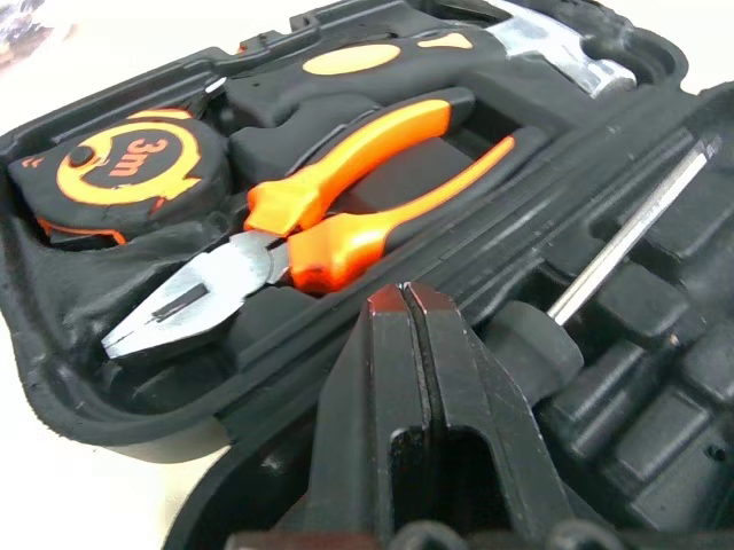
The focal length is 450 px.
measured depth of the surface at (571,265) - 117 mm
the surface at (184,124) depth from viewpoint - 154 mm
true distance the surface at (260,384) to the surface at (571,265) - 83 mm
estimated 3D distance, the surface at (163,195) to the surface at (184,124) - 36 mm
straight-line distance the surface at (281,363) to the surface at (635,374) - 81 mm
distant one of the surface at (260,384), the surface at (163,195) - The surface at (163,195)
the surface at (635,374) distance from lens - 103 mm
